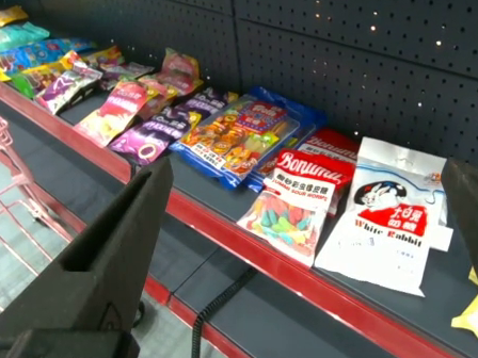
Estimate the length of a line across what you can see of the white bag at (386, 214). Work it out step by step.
True size ≈ 13.6 cm
Opposite edges: (348, 202), (450, 235)
Apparent size = sqrt((450 - 348)^2 + (235 - 202)^2) = 107 px
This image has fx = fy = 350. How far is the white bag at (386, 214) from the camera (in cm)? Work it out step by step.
Distance from the camera = focal length * true size / apparent size = 350 * 13.6 / 107 = 44.5 cm
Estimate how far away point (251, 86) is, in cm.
75.3
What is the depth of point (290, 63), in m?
0.653
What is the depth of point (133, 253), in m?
0.095
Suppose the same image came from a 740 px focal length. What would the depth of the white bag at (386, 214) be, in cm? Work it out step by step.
Distance from the camera = focal length * true size / apparent size = 740 * 13.6 / 107 = 94.1 cm
